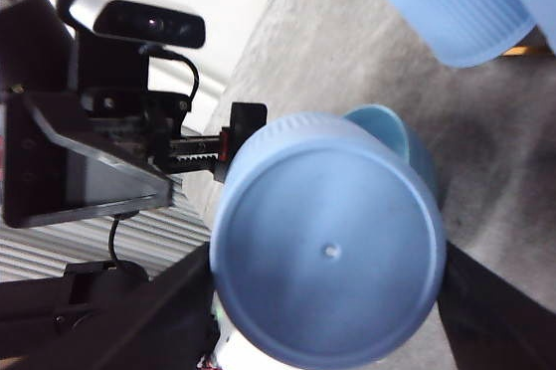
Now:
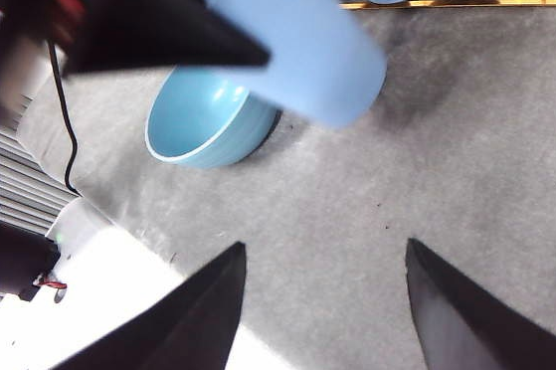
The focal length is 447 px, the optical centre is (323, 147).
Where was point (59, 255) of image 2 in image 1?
[219, 334]
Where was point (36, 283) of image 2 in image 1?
[199, 366]
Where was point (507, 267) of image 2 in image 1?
out of view
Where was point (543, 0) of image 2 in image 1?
out of view
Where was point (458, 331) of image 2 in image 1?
on the gripper
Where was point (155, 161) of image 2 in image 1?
hidden
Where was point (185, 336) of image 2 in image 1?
on the gripper
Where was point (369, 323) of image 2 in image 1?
out of view
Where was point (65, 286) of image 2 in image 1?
out of view
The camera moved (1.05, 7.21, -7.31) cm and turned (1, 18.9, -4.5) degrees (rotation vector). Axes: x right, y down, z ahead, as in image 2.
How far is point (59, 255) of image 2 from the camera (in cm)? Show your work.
Match in image 1: (219, 334)
Lens distortion: small
Corrected for the turn = (219, 334) rotated by (-1, -18.9, 4.5) degrees = (24, 357)
Parallax in y = 357 − 255 = 102 px
Pixels from centre = 357 − 147 = 210 px
Depth = (focal length × move down − pixels from centre × move ahead) / parallax = (447 × 7.21 − 210 × (-7.31)) / 102 = (3222.87 − (-1535.1)) / 102 = 4757.97 / 102 = 46.6 cm
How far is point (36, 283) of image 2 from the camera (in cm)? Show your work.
Match in image 1: (199, 366)
Lens distortion: small
Corrected for the turn = (199, 366) rotated by (-1, -18.9, 4.5) degrees = (-7, 397)
Parallax in y = 397 − 283 = 114 px
Pixels from centre = 397 − 147 = 250 px
Depth = (focal length × move down − pixels from centre × move ahead) / parallax = (447 × 7.21 − 250 × (-7.31)) / 114 = (3222.87 − (-1827.5)) / 114 = 5050.37 / 114 = 44.3 cm
